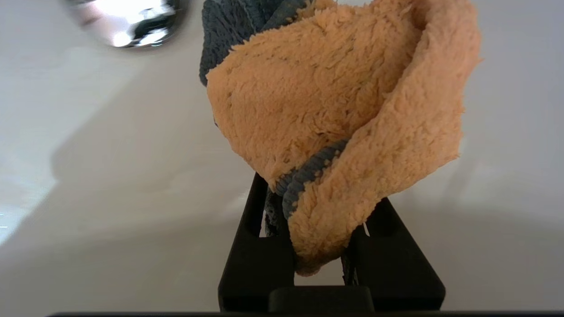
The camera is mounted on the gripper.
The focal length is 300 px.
distance camera the towel seen at (336, 111)
7.8 cm
Which is closer: the surface at (289, 157), the drain plug seen at (127, 16)?
The surface at (289, 157)
Which has the larger distance to the camera, the surface at (404, 284) or the surface at (494, 69)?
The surface at (494, 69)
Can you measure the drain plug seen at (127, 16) to the surface at (494, 69)?
23.7 cm
What is the Euclidean distance between the towel seen at (336, 111) and the surface at (289, 157)?
1.8 cm
What's the range from the camera to the surface at (22, 246)?
22.5 cm
